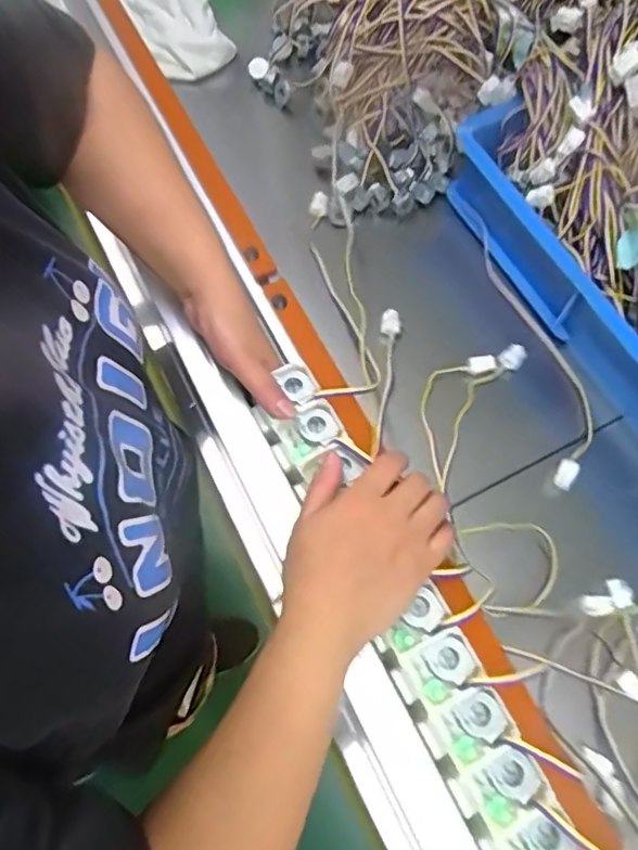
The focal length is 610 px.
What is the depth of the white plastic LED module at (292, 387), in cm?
44.1
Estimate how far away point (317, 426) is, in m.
0.424
